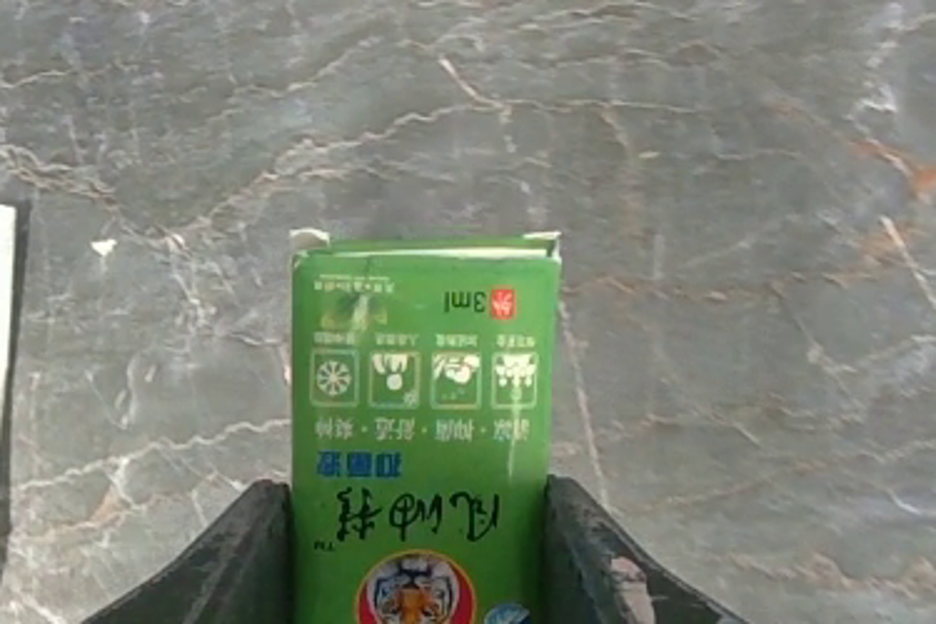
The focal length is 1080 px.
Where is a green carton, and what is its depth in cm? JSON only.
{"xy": [423, 313], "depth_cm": 12.5}
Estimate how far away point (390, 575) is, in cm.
13.0
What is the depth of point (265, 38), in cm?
20.4
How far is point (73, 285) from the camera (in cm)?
20.2
